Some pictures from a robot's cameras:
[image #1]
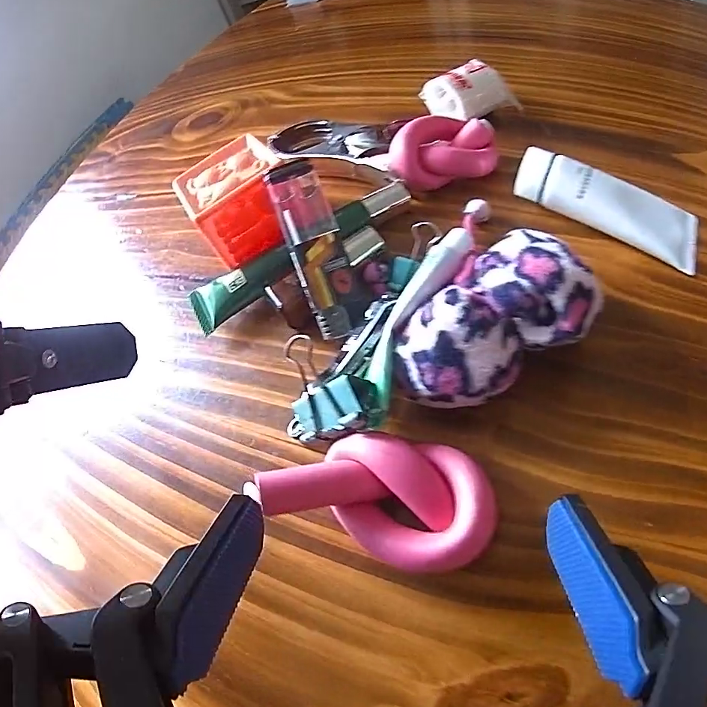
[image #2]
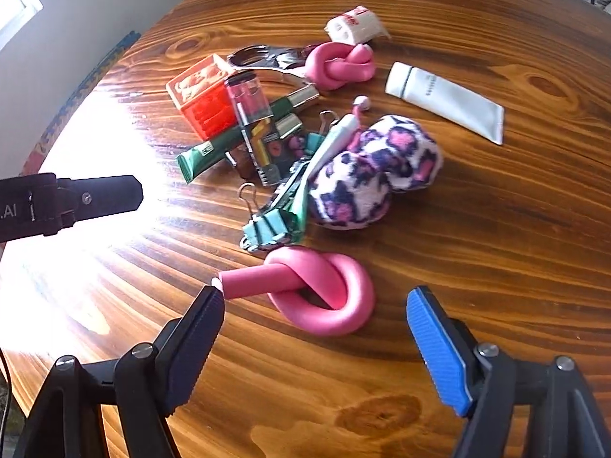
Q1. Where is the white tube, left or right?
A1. Right

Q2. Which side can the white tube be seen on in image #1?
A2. Right

